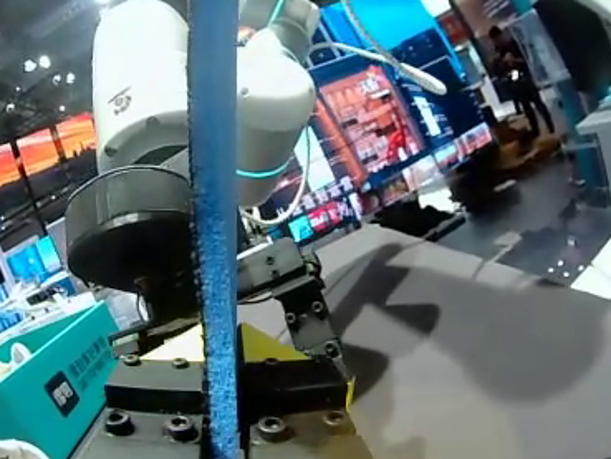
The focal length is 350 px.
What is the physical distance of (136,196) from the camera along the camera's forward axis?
0.413 ft

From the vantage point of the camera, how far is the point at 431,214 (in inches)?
114.09

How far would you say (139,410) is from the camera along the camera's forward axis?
73 mm

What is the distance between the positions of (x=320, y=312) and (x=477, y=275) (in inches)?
13.15

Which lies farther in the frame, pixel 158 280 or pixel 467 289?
pixel 467 289

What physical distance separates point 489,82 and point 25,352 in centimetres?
515.9

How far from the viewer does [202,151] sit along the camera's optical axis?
0.059m

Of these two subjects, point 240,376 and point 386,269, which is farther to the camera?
point 386,269

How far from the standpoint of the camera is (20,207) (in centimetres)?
540.8

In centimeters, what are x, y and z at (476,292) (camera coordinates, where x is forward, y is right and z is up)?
(38.4, 20.8, -7.8)

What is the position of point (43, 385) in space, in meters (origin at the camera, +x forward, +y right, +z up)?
(0.338, -0.332, -0.223)

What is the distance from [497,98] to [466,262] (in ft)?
14.630

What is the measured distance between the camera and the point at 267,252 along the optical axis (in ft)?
0.576

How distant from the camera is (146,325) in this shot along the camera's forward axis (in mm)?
187

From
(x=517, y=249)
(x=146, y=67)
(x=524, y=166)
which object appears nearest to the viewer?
(x=146, y=67)

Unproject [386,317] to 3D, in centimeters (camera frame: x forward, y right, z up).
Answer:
(44.2, 10.8, -11.5)

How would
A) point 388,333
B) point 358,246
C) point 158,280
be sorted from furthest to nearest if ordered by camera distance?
1. point 358,246
2. point 388,333
3. point 158,280

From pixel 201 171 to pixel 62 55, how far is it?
6796 mm

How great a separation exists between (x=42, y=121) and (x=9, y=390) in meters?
7.774

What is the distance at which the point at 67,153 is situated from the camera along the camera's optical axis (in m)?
5.887

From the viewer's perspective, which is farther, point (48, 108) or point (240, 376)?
point (48, 108)

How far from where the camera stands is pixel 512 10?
12.248 feet

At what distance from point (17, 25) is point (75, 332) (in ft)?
18.798
